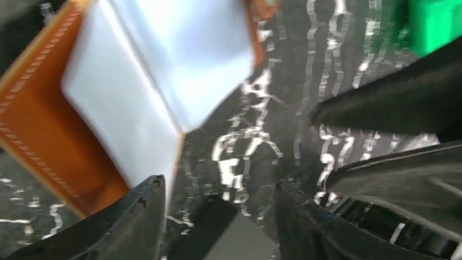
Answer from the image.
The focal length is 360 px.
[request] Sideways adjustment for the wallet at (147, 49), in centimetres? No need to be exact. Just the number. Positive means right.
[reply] -3
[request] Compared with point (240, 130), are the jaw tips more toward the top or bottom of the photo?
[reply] bottom
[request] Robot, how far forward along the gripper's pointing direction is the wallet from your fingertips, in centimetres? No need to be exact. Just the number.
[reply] 6
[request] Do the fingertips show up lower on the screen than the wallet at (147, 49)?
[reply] yes
